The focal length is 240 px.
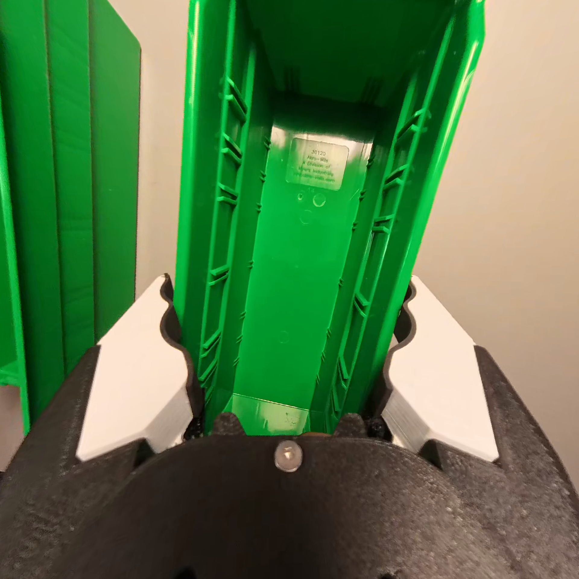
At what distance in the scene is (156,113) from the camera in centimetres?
19.1

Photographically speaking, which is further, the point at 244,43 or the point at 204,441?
the point at 244,43

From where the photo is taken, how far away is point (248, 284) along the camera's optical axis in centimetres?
18.5

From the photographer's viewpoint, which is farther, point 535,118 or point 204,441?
point 535,118

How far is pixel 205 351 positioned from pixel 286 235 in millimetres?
96

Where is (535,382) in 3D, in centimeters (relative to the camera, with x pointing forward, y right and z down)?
(21.1, 21.3, 8.1)

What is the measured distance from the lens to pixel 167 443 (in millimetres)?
64

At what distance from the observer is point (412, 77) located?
11.5cm

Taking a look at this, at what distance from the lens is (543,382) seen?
0.210 metres

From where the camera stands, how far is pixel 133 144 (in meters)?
0.191

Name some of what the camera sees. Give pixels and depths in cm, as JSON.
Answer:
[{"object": "narrow green bin", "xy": [307, 250], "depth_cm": 17.9}]

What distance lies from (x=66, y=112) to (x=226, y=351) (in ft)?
0.533

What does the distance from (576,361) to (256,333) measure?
10.54 inches

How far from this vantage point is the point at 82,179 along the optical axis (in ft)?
0.492

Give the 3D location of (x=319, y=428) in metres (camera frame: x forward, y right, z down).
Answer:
(0.182, 0.022, 0.104)

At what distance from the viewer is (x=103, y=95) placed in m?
0.152

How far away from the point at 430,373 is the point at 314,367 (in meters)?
0.129

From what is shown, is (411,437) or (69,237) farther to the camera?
(69,237)
